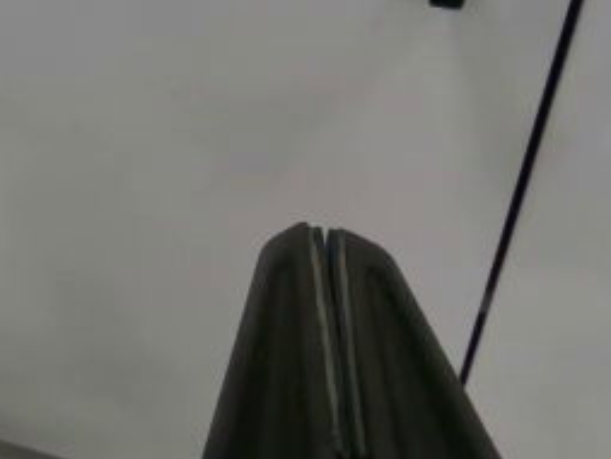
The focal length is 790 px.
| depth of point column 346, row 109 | 299 millimetres. |
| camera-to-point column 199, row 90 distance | 315 millimetres. |
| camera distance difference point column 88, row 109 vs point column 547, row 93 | 76 millimetres. |
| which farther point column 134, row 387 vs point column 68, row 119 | Point column 134, row 387. |
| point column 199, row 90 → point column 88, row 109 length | 59 millimetres. |
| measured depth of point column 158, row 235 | 394 millimetres. |
